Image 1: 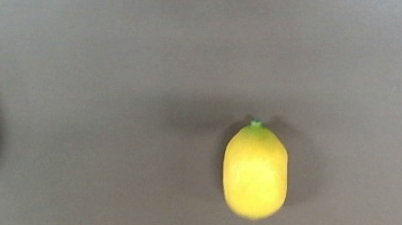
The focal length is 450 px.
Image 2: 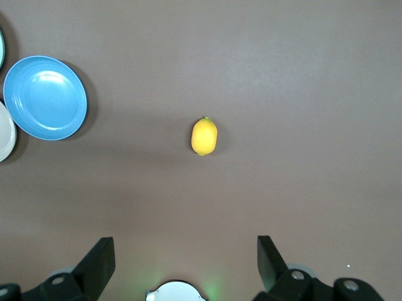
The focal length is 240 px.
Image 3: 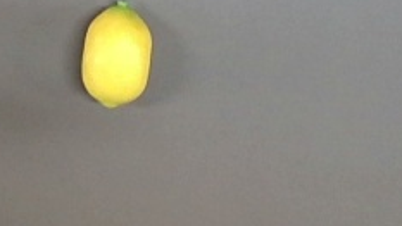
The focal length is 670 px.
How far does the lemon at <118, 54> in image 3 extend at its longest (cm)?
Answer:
9.3 cm or so.
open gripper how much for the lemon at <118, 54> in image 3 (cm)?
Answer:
6.2 cm, roughly.
